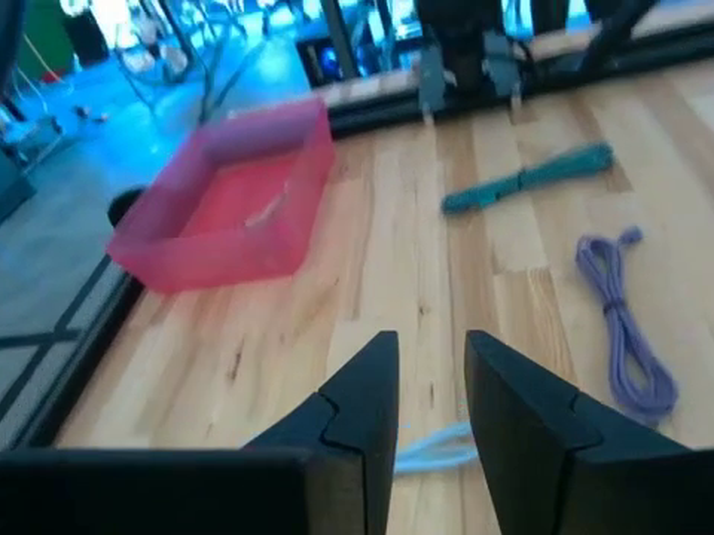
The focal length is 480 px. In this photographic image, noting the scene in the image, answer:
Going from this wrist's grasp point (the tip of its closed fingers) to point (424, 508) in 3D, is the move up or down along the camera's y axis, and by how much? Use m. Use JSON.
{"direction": "down", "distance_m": 0.118}

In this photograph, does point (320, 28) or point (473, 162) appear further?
point (320, 28)

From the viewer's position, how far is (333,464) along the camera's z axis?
42 mm

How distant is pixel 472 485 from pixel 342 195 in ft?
1.16

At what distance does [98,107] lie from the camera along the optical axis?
415.8 centimetres

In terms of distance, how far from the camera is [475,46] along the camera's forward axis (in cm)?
55.8

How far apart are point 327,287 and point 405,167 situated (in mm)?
190

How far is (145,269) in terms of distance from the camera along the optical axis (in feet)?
1.58

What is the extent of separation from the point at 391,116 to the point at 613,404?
17.98 inches

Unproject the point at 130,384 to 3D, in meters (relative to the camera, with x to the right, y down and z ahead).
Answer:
(-0.195, 0.101, 0.427)

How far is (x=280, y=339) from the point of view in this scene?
410mm

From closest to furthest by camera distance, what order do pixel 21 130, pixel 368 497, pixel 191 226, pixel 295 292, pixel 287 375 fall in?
pixel 368 497, pixel 287 375, pixel 295 292, pixel 191 226, pixel 21 130

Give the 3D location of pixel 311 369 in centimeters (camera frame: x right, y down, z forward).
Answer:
(-3.5, 7.9, 37.6)

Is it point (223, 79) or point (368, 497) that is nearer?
point (368, 497)

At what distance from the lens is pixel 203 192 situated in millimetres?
643

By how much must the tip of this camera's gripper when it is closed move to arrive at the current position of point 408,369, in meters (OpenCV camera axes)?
(0.020, 0.054, 0.238)

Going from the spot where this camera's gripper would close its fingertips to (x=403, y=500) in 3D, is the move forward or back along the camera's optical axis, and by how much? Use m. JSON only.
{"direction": "forward", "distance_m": 0.171}

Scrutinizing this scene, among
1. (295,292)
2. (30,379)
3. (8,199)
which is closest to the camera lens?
(295,292)

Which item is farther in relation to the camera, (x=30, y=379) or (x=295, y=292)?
(x=30, y=379)

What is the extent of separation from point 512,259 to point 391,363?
0.33 metres

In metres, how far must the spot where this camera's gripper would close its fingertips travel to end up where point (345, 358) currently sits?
0.27

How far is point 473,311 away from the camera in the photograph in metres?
0.36

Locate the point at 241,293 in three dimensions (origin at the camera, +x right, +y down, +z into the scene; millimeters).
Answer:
(-110, 25, 471)

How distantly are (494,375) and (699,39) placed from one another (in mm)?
644

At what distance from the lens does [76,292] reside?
223.3cm

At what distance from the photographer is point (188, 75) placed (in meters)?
4.33

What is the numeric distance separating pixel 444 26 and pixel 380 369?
549 millimetres
